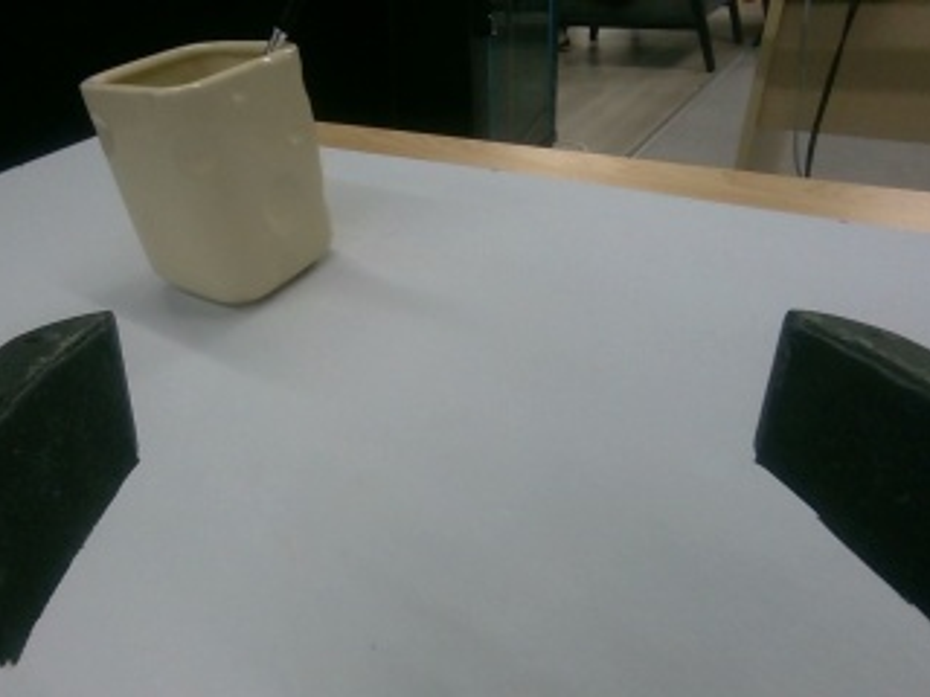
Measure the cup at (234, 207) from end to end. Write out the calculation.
Actual span ≈ 13.4 cm
Edges: (181, 49), (263, 294)
Span in the image = √((263 − 181)² + (294 − 49)²) = 258 px
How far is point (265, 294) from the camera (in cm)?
31.8
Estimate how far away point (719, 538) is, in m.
0.180
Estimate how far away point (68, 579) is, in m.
0.197
